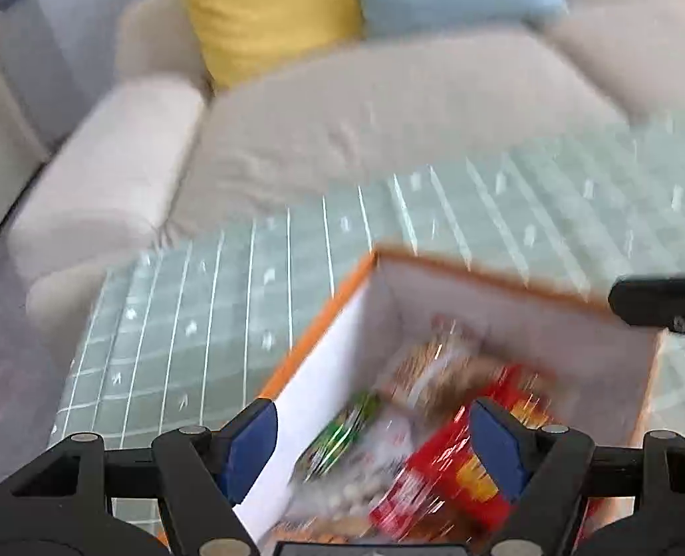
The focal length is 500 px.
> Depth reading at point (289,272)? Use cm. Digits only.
53.6
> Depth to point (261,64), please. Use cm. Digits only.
99.5
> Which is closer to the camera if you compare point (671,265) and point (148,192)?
point (671,265)
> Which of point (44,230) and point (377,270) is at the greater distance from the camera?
point (44,230)
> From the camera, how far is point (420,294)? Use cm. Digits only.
36.5
